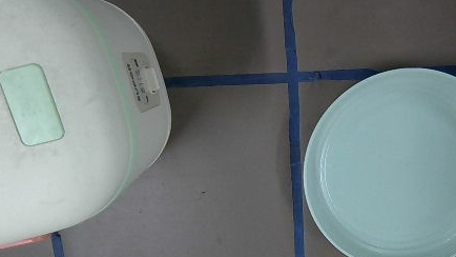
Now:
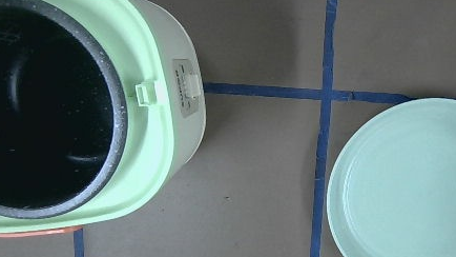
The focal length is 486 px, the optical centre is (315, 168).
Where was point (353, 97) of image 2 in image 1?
[320, 77]
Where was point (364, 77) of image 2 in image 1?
[328, 55]
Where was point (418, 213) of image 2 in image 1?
[398, 187]
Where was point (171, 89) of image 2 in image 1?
[123, 83]
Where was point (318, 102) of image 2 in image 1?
[285, 86]
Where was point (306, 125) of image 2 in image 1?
[275, 111]
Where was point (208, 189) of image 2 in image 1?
[183, 185]
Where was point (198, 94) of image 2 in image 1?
[157, 88]
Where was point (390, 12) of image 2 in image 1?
out of view
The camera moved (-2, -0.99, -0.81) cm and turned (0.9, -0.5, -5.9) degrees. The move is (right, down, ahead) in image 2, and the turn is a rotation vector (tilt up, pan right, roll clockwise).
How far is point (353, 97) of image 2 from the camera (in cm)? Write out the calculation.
Match in image 1: (320, 77)
Lens distortion: small
With the camera's turn undone = (320, 77) rotated by (-0.9, 0.5, 5.9) degrees = (333, 86)
Disparity in x = 333 - 353 = -20 px
Pixels from centre = 333 - 315 = 18 px
Depth = (focal length * move right - pixels from centre * move ahead) / disparity = (486 * (-2) - 18 * (-0.81)) / (-20) = (-972 - (-14.58)) / (-20) = -957.42 / (-20) = 47.9 cm
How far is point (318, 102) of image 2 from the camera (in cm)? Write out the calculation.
Match in image 1: (285, 86)
Lens distortion: small
With the camera's turn undone = (285, 86) rotated by (-0.9, 0.5, 5.9) degrees = (297, 91)
Disparity in x = 297 - 318 = -21 px
Pixels from centre = 297 - 315 = -18 px
Depth = (focal length * move right - pixels from centre * move ahead) / disparity = (486 * (-2) - (-18) * (-0.81)) / (-21) = (-972 - 14.58) / (-21) = -986.58 / (-21) = 47.0 cm
